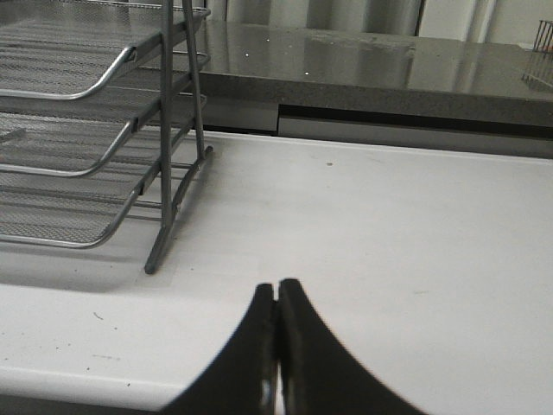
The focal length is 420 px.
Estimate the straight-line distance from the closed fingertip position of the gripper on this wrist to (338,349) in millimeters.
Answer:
39

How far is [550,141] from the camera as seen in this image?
26.29 inches

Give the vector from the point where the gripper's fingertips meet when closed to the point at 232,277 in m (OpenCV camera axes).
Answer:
(-0.040, 0.041, 0.271)

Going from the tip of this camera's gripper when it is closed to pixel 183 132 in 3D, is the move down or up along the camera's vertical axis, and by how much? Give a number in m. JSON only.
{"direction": "up", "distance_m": 0.107}

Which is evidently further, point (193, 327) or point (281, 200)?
point (281, 200)

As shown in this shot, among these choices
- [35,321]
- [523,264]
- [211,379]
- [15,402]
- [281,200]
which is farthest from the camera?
[281,200]

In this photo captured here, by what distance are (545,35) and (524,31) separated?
0.172ft

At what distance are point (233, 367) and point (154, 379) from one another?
0.25 m

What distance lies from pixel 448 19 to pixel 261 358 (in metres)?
1.22

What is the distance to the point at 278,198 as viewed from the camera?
52.2 cm

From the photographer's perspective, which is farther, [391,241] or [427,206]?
[427,206]

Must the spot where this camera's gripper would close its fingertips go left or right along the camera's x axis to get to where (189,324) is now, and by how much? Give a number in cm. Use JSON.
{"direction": "left", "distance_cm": 6.9}

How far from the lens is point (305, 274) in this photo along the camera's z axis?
0.40 meters

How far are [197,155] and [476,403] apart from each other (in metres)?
0.41

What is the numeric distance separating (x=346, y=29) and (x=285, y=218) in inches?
33.70

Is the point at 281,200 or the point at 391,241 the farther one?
the point at 281,200

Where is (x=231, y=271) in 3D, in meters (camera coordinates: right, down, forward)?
(-0.039, 0.069, 0.394)

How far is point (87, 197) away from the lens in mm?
465

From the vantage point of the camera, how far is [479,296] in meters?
0.39

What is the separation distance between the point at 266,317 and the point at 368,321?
0.28 meters

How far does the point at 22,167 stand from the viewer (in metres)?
0.32

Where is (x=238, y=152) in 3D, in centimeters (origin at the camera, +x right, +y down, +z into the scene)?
(-5.2, -6.7, 63.0)

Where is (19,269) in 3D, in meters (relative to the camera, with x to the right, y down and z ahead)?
(-0.224, 0.063, 0.377)

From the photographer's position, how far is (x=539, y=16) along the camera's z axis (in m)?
1.08

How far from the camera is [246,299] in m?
0.36

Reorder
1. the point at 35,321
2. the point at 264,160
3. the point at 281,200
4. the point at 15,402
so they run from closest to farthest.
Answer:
the point at 15,402 → the point at 35,321 → the point at 281,200 → the point at 264,160

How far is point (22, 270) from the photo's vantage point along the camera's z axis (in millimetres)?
378
